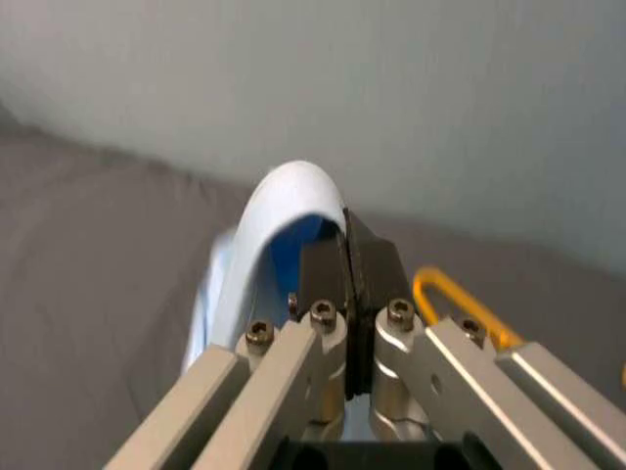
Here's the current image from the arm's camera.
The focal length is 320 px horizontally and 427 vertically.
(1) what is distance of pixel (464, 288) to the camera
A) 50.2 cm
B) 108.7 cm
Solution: A
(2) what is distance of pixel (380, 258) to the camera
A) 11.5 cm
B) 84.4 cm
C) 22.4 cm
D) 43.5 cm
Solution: A
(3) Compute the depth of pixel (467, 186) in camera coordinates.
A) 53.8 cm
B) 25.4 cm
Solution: A
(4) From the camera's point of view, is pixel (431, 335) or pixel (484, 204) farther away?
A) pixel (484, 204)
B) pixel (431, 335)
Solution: A
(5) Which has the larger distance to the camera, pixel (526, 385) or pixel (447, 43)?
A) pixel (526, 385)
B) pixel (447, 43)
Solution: B
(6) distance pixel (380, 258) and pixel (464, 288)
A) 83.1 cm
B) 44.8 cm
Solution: B
